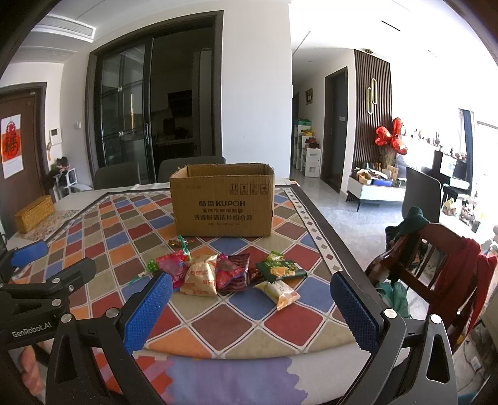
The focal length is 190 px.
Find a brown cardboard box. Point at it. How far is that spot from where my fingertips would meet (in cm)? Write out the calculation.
Where the fingertips would meet: at (253, 267), depth ≈ 12.9 cm
Brown cardboard box: at (217, 200), depth ≈ 40.8 cm
Forward = object depth − fingertip depth = 40.8 − 12.9 = 27.9 cm
Right of the fingertips ≈ -7.5 cm
Down from the fingertips ≈ -6.7 cm
Distance = √(forward² + right² + down²) = √(27.9² + (-7.5)² + (-6.7)²) = 29.7 cm
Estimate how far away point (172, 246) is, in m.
0.42
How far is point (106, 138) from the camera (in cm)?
153.2
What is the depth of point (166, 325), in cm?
23.2
